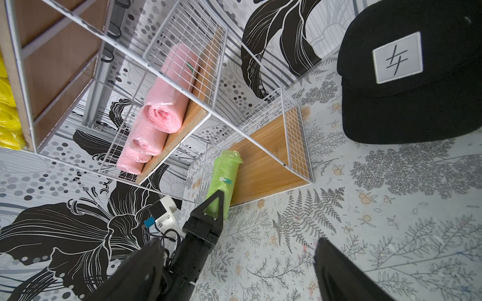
Advising a photographer using on-camera flash on two matching objects: which risks being underexposed, the black cap at (410, 54) or the green roll at (226, 162)?

the green roll

If I stand where the camera is, which way do I move my hand to go from the green roll at (226, 162) to the pale pink roll at (146, 139), right or left?

left

Turned upside down by a half turn, would the image show the black cap at (410, 54) in its right half?

no

Would a gripper nudging the black cap at (410, 54) straight to the image's vertical midline push it right or left?

left

In a mirror-image copy of the picture, is the green roll at (226, 162) farther left than the pale pink roll at (146, 139)?

yes

